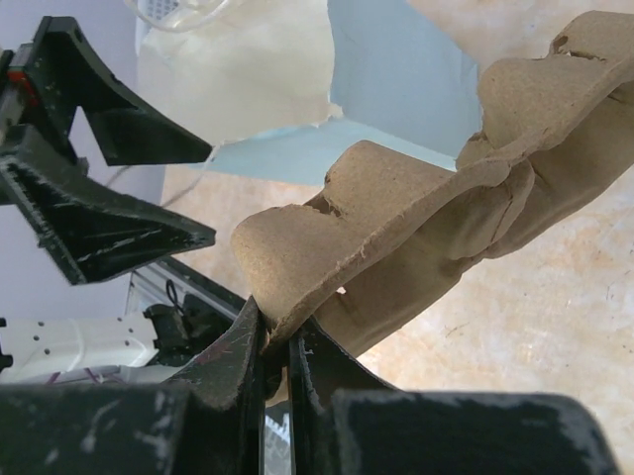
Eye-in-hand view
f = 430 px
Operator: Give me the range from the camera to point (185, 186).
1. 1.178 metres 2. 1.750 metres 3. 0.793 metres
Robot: 3
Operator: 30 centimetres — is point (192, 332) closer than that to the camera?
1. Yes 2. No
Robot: 2
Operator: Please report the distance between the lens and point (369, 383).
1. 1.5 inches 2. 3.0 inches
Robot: 2
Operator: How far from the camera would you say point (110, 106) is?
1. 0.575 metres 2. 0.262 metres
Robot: 2
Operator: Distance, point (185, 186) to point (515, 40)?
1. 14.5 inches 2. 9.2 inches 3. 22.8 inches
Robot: 3
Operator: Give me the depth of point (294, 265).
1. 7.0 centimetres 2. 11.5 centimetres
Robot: 2
